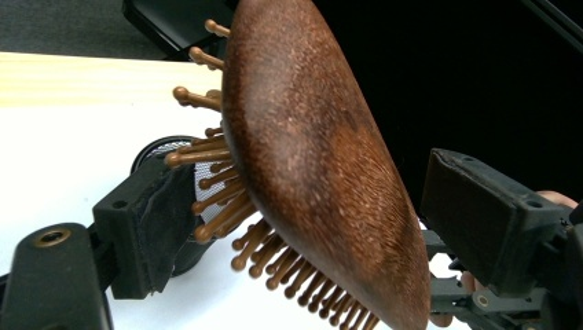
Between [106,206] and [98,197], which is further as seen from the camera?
[98,197]

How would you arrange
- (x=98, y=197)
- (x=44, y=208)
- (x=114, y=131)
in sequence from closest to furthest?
(x=44, y=208) → (x=98, y=197) → (x=114, y=131)

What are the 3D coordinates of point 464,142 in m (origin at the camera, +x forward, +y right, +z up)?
(1.083, 0.630, 0.083)

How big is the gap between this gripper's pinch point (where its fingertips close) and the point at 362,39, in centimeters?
124.3

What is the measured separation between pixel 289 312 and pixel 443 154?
0.902ft

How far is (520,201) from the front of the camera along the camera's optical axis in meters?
0.068

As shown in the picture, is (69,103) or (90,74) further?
(90,74)

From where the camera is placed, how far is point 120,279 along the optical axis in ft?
0.238

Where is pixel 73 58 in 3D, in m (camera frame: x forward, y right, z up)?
(0.370, -0.272, 0.133)

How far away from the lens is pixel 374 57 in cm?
119.9

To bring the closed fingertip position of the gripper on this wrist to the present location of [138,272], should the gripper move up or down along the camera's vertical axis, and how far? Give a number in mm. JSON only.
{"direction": "down", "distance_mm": 24}

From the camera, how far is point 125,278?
0.072 meters

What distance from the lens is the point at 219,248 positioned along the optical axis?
1.021 ft

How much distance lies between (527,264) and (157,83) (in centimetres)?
45.1

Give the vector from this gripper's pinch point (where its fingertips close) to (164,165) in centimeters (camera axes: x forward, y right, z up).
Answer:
(-2.6, -4.6, 0.2)

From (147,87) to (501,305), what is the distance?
0.436 m

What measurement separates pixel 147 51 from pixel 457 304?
62.02 inches

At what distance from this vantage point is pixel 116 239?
0.226ft

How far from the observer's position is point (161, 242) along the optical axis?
0.262 ft

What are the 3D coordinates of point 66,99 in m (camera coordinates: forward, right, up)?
(0.332, -0.252, 0.073)

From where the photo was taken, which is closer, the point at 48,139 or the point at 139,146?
the point at 48,139

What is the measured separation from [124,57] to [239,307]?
4.461ft

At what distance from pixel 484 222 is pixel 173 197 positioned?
0.084 metres

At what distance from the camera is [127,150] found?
12.46 inches

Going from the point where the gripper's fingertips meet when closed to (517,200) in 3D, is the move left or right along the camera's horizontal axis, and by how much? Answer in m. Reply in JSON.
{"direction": "right", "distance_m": 0.043}

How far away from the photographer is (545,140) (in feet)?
3.043

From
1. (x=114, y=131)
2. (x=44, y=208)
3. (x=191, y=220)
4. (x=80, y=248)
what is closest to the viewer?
(x=80, y=248)
